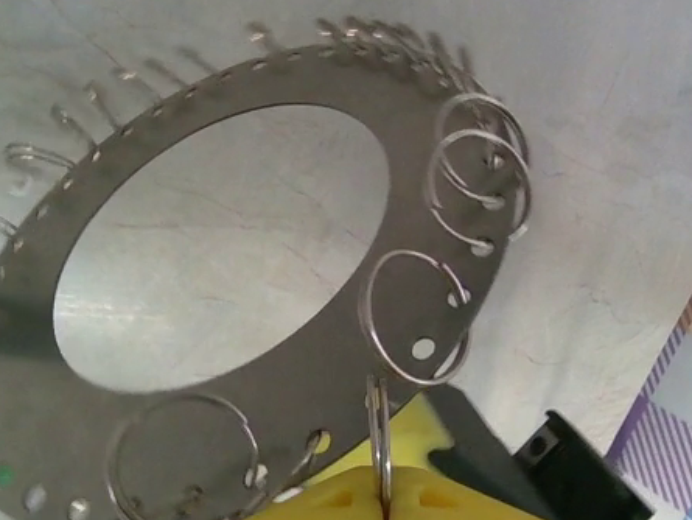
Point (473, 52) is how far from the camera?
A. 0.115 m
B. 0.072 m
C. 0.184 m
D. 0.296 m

D. 0.296 m

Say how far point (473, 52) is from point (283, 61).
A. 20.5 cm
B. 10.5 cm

B. 10.5 cm

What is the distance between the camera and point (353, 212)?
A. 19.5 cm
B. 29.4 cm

B. 29.4 cm

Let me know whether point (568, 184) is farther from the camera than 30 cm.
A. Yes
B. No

A. Yes

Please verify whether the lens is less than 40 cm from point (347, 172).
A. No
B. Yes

B. Yes

